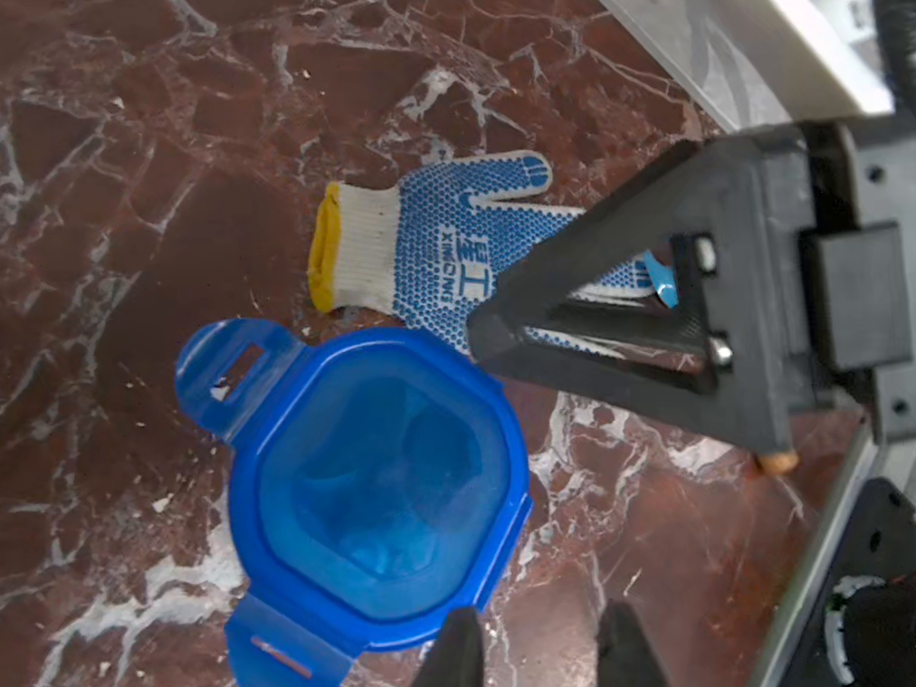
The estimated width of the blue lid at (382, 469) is 8.4 cm.
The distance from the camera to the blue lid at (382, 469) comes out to 17.8 cm.
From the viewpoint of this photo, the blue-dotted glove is 36.6 cm away.
